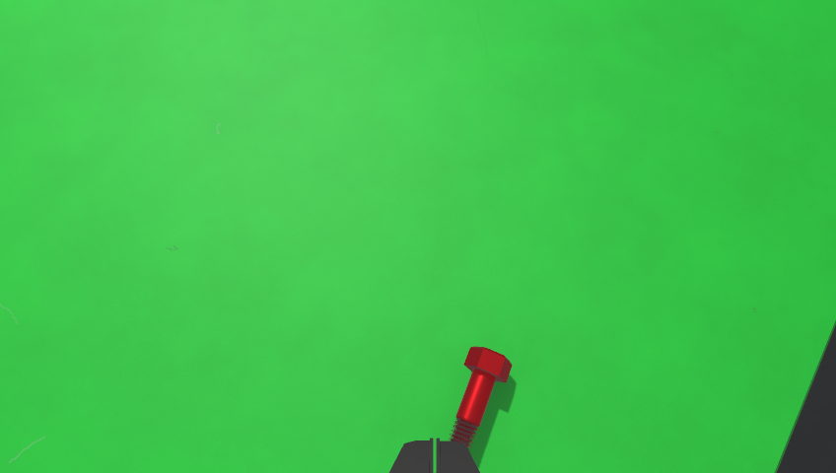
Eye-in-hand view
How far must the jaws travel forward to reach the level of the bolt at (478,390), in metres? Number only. 0.108
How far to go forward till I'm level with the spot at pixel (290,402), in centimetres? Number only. 11.2
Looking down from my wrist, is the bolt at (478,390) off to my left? no
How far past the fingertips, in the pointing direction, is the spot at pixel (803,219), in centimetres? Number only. 19.2
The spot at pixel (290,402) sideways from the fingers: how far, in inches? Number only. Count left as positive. 2.7
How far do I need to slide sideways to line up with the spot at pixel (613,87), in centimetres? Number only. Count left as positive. -11.3
